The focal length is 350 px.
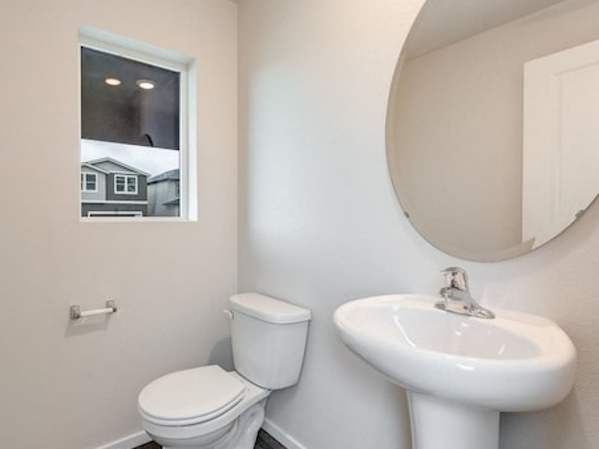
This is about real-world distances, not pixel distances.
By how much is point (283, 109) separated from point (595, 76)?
1.11m

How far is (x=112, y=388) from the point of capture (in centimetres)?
155

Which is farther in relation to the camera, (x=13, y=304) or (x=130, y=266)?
(x=130, y=266)

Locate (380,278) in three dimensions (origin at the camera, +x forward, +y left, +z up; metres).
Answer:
(1.35, -0.29, -0.20)

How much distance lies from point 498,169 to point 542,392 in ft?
2.02

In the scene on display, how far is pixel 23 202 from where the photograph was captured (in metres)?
1.28

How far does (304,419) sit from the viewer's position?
1639mm

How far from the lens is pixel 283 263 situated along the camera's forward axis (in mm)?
1731

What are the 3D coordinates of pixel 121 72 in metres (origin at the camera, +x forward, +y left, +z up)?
(1.69, 0.93, 0.79)

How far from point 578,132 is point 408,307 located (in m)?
0.63

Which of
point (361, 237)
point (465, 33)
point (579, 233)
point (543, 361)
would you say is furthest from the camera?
point (361, 237)

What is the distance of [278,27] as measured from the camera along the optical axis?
172 cm

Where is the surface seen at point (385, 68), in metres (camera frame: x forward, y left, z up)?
(1.31, -0.30, 0.56)

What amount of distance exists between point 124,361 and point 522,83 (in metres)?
1.89

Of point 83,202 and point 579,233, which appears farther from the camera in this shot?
point 83,202

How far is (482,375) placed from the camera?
740 millimetres

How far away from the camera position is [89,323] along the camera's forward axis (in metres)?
1.47

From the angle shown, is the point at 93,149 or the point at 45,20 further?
the point at 93,149

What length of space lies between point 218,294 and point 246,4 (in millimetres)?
1636

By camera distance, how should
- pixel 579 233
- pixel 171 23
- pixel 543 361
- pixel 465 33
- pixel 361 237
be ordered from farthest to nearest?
pixel 171 23
pixel 361 237
pixel 465 33
pixel 579 233
pixel 543 361

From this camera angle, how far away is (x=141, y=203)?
5.78 ft

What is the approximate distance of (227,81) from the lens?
76.6 inches

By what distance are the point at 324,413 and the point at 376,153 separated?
113 cm
